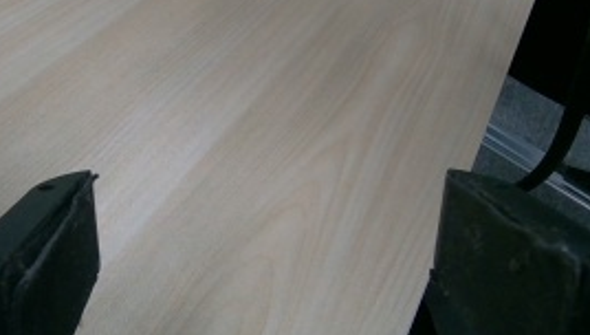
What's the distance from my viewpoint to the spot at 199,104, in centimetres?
approximately 22.0 centimetres

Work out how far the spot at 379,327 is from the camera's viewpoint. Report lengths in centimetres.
approximately 19.5 centimetres

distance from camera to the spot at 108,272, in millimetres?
approximately 166 millimetres

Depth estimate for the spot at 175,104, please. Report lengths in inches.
approximately 8.5 inches

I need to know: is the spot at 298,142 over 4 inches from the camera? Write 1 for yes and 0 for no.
1

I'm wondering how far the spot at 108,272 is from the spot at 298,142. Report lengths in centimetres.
approximately 10.5 centimetres

